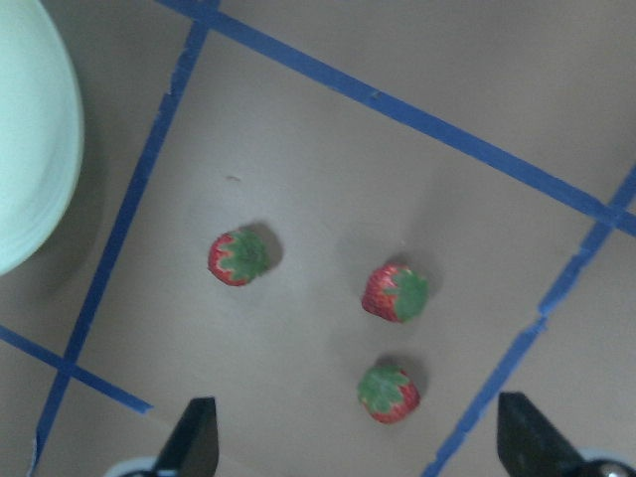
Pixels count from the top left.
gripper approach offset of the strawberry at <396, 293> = 7.5 centimeters
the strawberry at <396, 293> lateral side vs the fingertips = Right
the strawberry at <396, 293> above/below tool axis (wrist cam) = 2.3 centimeters up
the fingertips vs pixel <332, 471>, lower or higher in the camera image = Higher
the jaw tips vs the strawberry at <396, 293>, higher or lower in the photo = Lower
